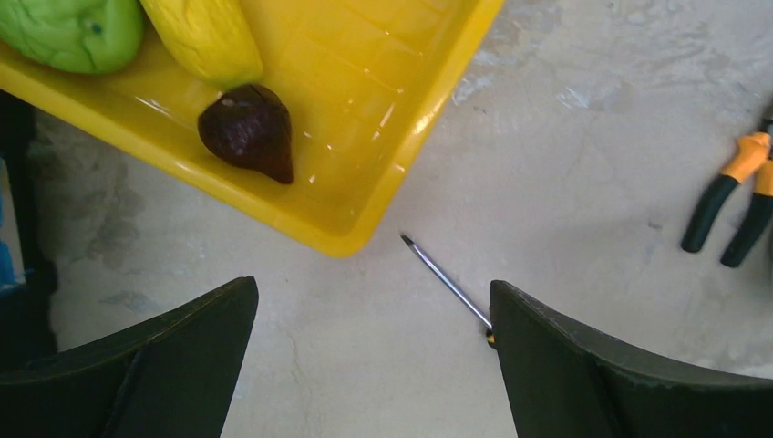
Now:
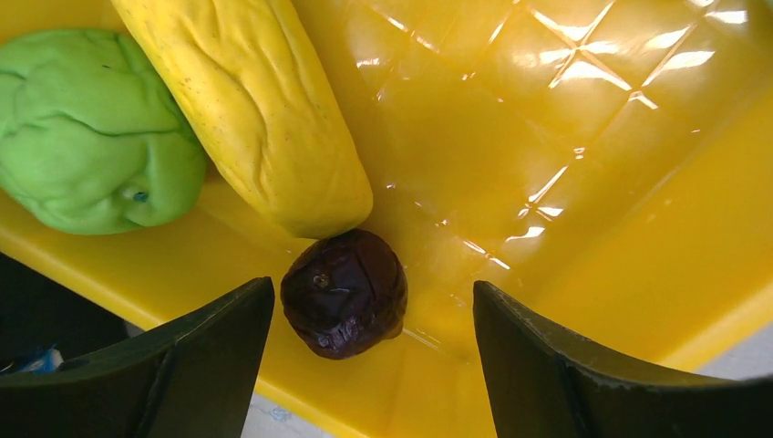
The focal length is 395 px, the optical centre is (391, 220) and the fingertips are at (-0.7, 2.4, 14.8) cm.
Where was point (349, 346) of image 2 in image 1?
[251, 140]
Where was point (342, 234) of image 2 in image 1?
[241, 81]
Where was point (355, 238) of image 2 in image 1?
[251, 83]
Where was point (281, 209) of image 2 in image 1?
[199, 37]
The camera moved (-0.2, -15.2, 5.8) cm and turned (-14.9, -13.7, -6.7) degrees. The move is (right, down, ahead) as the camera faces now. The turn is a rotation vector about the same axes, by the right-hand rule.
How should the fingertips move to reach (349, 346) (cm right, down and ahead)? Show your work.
Match in image 1: (251, 140)
Lens distortion: small
With the camera's turn undone = (251, 140) rotated by (14.9, 13.7, 6.7) degrees = (360, 20)
Parallax in y = 20 − 346 = -326 px
Pixels from centre = 20 − 220 = -200 px
Depth = (focal length × move down − pixels from centre × move ahead) ÷ parallax = (395 × (-15.2) − (-200) × 5.8) ÷ (-326) = (-6004 − (-1160)) ÷ (-326) = -4844 ÷ (-326) = 14.9 cm
Right of the camera = (x − centre x) × depth ÷ focal length = (349 − 391) × 14.9 ÷ 395 = -1.6 cm
Down from the camera = (y − centre y) × depth ÷ focal length = (346 − 220) × 14.9 ÷ 395 = 4.8 cm
Offset = (right, down, depth) − fingertips = (-1.6, 4.8, 14.9) − (-0.7, 2.4, 14.8) = (-0.9, 2.4, 0.1) cm
Between the fingers? maybe
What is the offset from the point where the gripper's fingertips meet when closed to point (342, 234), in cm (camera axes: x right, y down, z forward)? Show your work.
Match in image 1: (241, 81)
Lens distortion: small
With the camera's turn undone = (241, 81) rotated by (14.9, 13.7, 6.7) degrees = (353, -50)
Parallax in y = -50 − 234 = -284 px
Pixels from centre = -50 − 220 = -270 px
Depth = (focal length × move down − pixels from centre × move ahead) ÷ parallax = (395 × (-15.2) − (-270) × 5.8) ÷ (-284) = (-6004 − (-1566)) ÷ (-284) = -4438 ÷ (-284) = 15.6 cm
Right of the camera = (x − centre x) × depth ÷ focal length = (342 − 391) × 15.6 ÷ 395 = -1.9 cm
Down from the camera = (y − centre y) × depth ÷ focal length = (234 − 220) × 15.6 ÷ 395 = 0.6 cm
Offset = (right, down, depth) − fingertips = (-1.9, 0.6, 15.6) − (-0.7, 2.4, 14.8) = (-1.2, -1.8, 0.8) cm
Between the fingers? no
